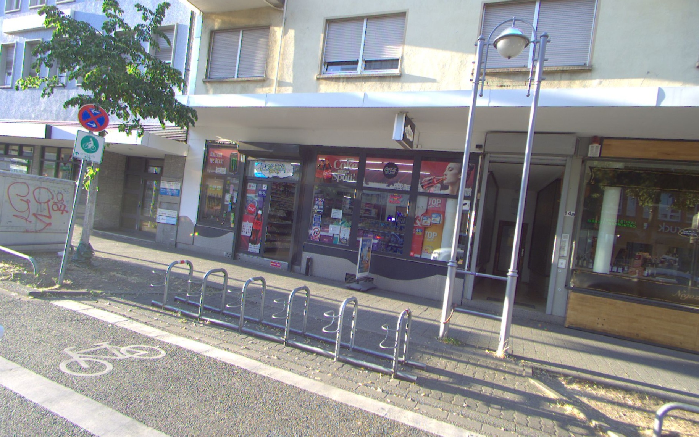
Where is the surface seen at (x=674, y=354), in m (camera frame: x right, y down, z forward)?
(5.57, 2.25, 6.26)

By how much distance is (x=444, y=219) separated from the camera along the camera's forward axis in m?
8.55

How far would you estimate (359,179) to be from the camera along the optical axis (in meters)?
9.32

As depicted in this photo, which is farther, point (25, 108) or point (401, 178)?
point (25, 108)

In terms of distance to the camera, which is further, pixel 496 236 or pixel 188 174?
pixel 496 236

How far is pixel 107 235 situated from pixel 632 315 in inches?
582

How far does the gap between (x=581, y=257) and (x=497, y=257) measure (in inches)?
173

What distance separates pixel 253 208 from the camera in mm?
10648

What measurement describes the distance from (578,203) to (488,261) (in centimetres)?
600

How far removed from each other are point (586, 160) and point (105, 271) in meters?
9.53

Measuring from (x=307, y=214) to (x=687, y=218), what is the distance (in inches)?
581

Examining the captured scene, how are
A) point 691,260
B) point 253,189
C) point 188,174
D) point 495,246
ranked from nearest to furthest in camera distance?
point 253,189
point 188,174
point 495,246
point 691,260

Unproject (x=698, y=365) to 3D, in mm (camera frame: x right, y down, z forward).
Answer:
(5578, 2258, 5829)

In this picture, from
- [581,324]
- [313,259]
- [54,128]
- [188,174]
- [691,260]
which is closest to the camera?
[581,324]

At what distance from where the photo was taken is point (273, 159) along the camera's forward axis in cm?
1030

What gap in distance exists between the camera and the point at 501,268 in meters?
13.3

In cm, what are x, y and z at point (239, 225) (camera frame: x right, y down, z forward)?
(-311, 19, 1071)

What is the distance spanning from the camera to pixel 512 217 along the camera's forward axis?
1297 centimetres

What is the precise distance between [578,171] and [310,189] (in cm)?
610

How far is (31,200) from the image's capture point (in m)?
8.34

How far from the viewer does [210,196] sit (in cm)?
1136

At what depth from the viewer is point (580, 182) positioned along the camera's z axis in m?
7.40

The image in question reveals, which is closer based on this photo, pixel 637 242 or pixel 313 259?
pixel 313 259
